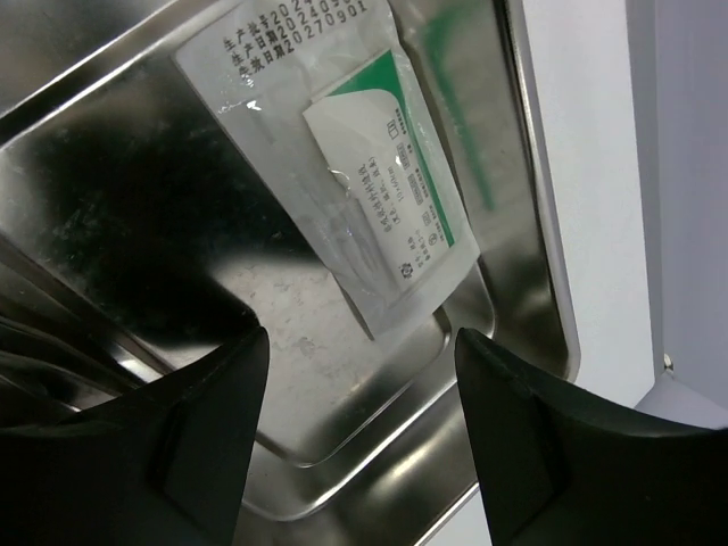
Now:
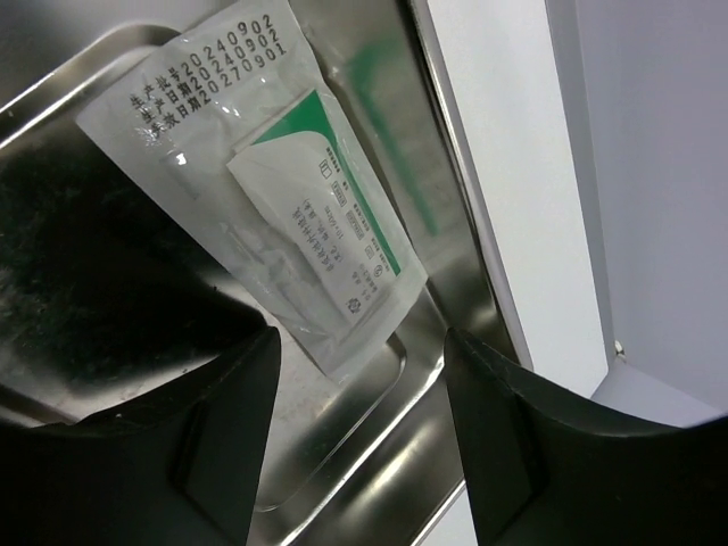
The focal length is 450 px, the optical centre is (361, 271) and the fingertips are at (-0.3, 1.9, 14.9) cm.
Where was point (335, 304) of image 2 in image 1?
[389, 267]
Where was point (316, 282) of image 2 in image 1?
[373, 242]
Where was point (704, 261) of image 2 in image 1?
out of view
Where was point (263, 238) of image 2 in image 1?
[328, 190]
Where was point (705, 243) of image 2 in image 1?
out of view
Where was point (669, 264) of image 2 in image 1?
out of view
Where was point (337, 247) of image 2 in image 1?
[396, 209]
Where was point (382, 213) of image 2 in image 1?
[442, 181]
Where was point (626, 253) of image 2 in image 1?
[684, 257]
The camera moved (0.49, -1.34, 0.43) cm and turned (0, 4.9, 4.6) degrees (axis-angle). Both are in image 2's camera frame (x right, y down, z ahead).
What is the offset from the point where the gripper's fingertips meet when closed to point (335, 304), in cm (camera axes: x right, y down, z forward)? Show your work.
Match in image 1: (389, 267)
Lens distortion: small
With the camera's turn undone = (389, 267) rotated by (0, -4.9, -4.6) degrees = (350, 266)
Parallax in y = 266 - 304 = -38 px
Pixels from centre = 266 - 271 = -5 px
Depth = (focal length · move down - pixels from centre · move ahead) / parallax = (450 · (-1.34) - (-5) · 0.43) / (-38) = (-603 - (-2.15)) / (-38) = -600.85 / (-38) = 15.8 cm
Right of the camera = (x - centre x) · depth / focal length = (335 - 361) · 15.8 / 450 = -0.9 cm
Down from the camera = (y - centre y) · depth / focal length = (304 - 271) · 15.8 / 450 = 1.2 cm
From the fingertips = (right, down, depth) - fingertips = (-0.9, 1.2, 15.8) - (-0.3, 1.9, 14.9) = (-0.6, -0.7, 0.9) cm
Between the fingers? maybe
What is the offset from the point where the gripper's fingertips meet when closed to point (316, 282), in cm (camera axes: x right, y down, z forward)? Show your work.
Match in image 1: (373, 242)
Lens distortion: small
With the camera's turn undone = (373, 242) rotated by (0, -4.9, -4.6) degrees = (332, 243)
Parallax in y = 243 - 282 = -39 px
Pixels from centre = 243 - 271 = -28 px
Depth = (focal length · move down - pixels from centre · move ahead) / parallax = (450 · (-1.34) - (-28) · 0.43) / (-39) = (-603 - (-12.04)) / (-39) = -590.96 / (-39) = 15.2 cm
Right of the camera = (x - centre x) · depth / focal length = (316 - 361) · 15.2 / 450 = -1.5 cm
Down from the camera = (y - centre y) · depth / focal length = (282 - 271) · 15.2 / 450 = 0.4 cm
From the fingertips = (right, down, depth) - fingertips = (-1.5, 0.4, 15.2) - (-0.3, 1.9, 14.9) = (-1.2, -1.5, 0.3) cm
Between the fingers? maybe
